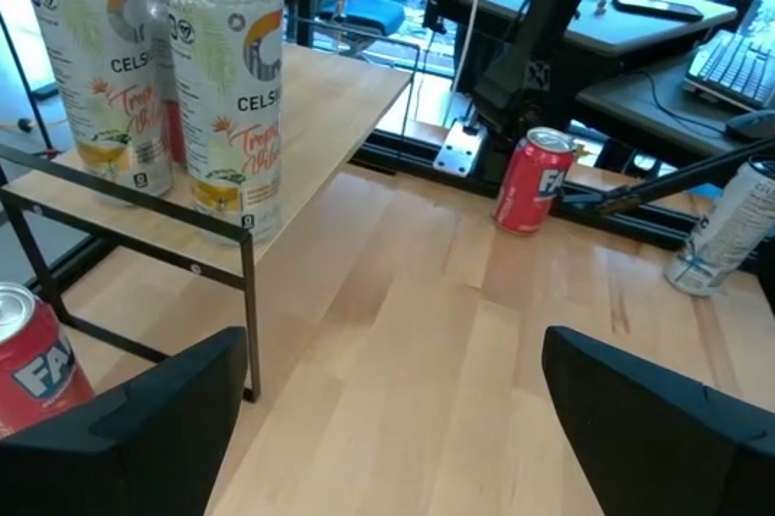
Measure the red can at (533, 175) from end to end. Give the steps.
Physical size ~ 12.7 cm
Opposite edges: (507, 229), (556, 131)
Size in the image = sqrt((556 - 507)**2 + (229 - 131)**2) = 110 px
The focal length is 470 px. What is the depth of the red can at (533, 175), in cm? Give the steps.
Depth = focal length * physical size / size in the image = 470 * 12.7 / 110 = 54.3 cm
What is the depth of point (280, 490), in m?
0.338
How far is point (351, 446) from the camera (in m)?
0.368
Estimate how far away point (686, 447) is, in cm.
6.5
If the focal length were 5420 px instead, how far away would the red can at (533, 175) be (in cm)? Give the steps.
Depth = focal length * physical size / size in the image = 5420 * 12.7 / 110 = 625.8 cm
